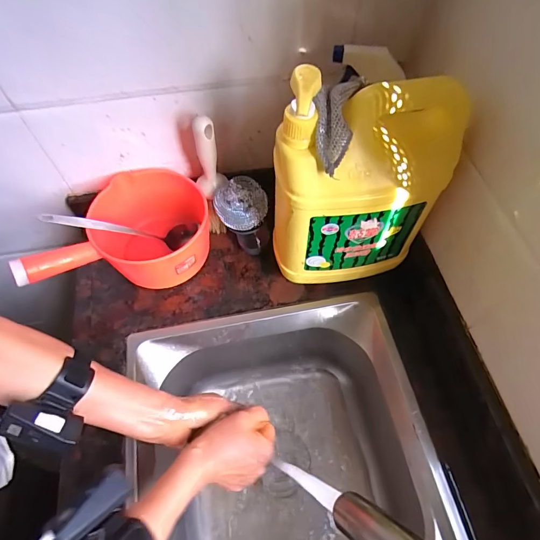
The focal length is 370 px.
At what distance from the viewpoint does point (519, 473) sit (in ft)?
1.365

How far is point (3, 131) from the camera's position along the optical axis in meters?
0.508

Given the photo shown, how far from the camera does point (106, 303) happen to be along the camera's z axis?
59.8cm

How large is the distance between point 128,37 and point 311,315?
432 millimetres

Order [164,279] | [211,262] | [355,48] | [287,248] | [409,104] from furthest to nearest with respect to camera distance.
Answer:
1. [211,262]
2. [164,279]
3. [287,248]
4. [355,48]
5. [409,104]

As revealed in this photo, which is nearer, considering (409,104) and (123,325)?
(409,104)

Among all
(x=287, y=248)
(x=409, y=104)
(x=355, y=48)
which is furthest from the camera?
(x=287, y=248)

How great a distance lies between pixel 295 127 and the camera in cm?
37.2

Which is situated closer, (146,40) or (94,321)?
(146,40)

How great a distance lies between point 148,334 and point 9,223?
13.08 inches

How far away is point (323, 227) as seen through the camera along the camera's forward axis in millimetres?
449

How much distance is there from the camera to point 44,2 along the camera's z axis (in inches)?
13.98

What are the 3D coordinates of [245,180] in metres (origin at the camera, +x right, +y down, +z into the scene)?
(-0.037, -0.135, 0.563)

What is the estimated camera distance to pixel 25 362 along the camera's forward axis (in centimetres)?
36.9

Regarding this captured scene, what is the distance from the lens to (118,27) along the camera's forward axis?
37.7cm

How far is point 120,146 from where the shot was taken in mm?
560

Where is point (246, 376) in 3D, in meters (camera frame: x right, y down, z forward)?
(-0.045, 0.200, 0.699)

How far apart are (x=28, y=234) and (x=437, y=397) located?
2.408 feet

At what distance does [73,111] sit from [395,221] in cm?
44.9

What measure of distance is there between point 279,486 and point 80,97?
26.31 inches

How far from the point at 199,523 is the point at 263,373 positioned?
256 mm

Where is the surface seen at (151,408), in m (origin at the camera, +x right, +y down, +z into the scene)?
(-0.143, 0.167, 0.447)

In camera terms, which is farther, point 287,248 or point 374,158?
point 287,248
